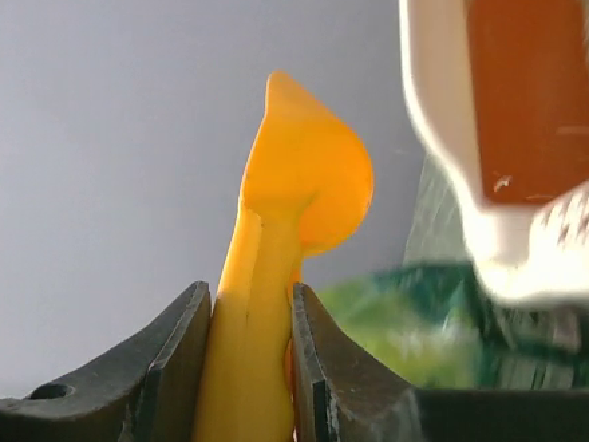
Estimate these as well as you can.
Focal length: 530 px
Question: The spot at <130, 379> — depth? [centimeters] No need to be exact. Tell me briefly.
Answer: Seen from the camera, the spot at <130, 379> lies at a depth of 8 cm.

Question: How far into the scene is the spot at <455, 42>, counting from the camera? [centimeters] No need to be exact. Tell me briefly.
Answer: From the lens, the spot at <455, 42> is about 40 cm away.

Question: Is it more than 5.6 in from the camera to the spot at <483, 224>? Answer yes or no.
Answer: yes

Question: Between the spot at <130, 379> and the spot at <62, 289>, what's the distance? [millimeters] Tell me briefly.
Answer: The spot at <130, 379> and the spot at <62, 289> are 881 mm apart.

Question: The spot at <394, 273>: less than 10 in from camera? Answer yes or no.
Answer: no

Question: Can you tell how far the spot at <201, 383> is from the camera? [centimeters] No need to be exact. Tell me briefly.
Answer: The spot at <201, 383> is at a depth of 11 cm.

